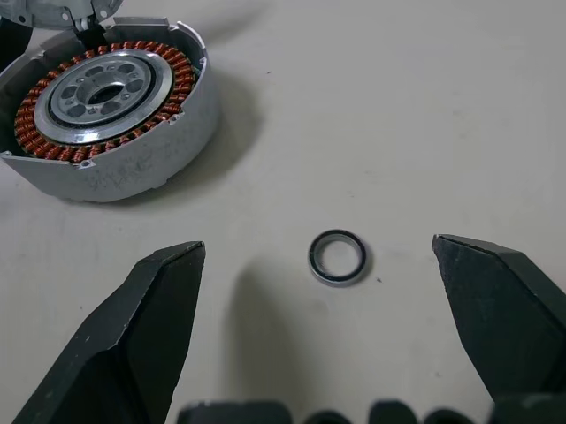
Operator: Let me know the depth of the point at (168,132). Use cm. Digits only.
Robot: 13.3
Operator: I want to know how far the point at (168,132) is from the point at (62,141). Use cm. Digits only.
Robot: 4.5
Operator: Estimate the true distance between the point at (407,215) and the point at (123,219). Use cm. Digits only.
Robot: 11.0
Operator: Please report the distance between the lens and the point at (123,219). Use cm. Digits only.
Robot: 14.0
Operator: For the point at (378,301) and the point at (62,141), which is farther from the camera?
Robot: point at (62,141)
Operator: Taking depth into account, what's the distance between the point at (110,100) and the point at (432,217), in cm? Digits only.
Robot: 13.6
Operator: What's the depth to the point at (407,215), in cm? Digits only.
Robot: 12.7
